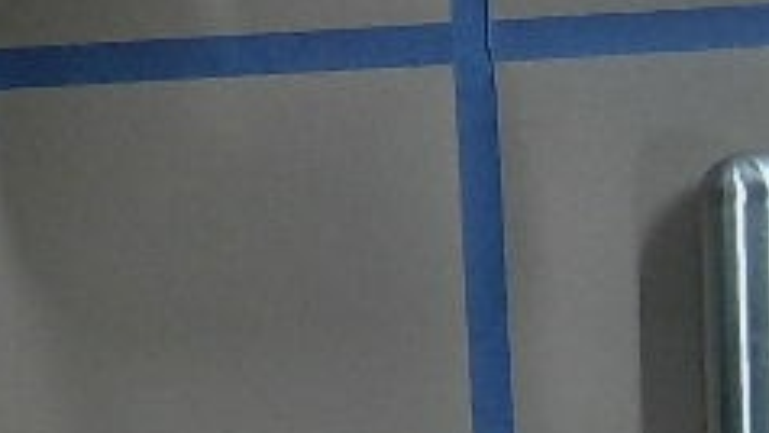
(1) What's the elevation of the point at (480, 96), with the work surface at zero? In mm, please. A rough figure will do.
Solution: 0 mm
